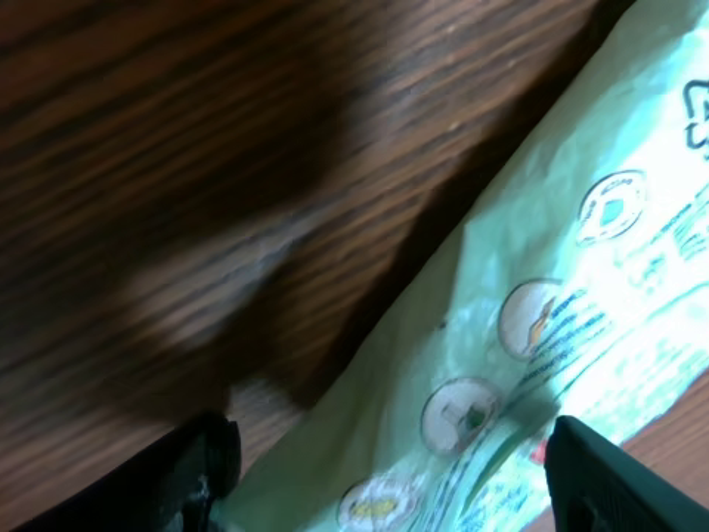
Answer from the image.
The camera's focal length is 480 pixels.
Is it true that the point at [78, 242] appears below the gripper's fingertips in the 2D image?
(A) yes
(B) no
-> (B) no
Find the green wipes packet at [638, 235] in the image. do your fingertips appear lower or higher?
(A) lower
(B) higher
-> (A) lower
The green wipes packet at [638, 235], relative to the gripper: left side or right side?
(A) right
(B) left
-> (A) right
